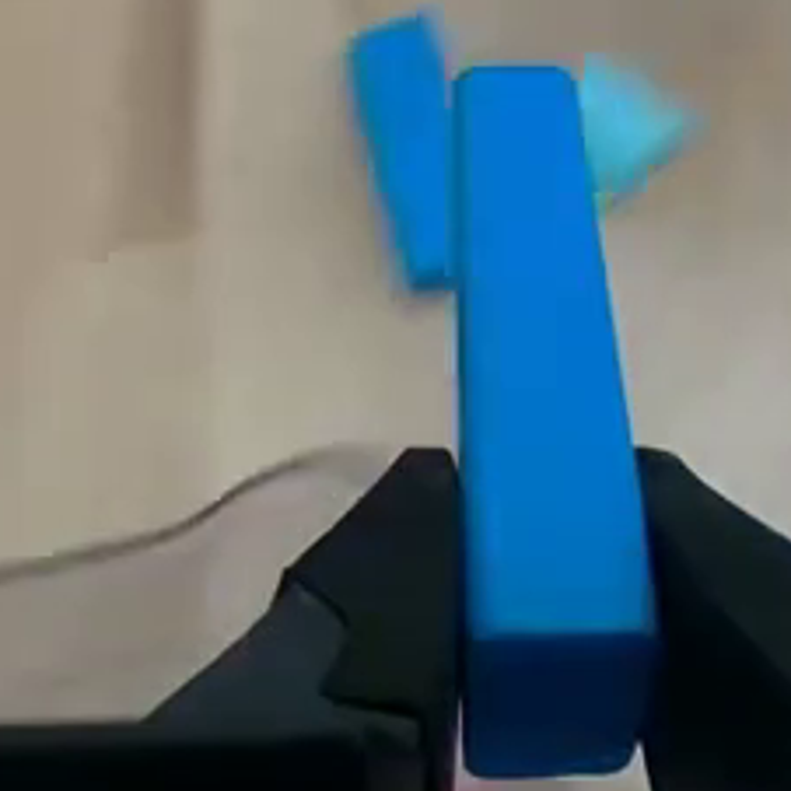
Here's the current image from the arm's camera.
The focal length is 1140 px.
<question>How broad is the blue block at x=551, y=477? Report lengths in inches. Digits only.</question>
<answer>0.6</answer>
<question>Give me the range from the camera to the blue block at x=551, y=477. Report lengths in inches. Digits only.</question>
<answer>3.7</answer>
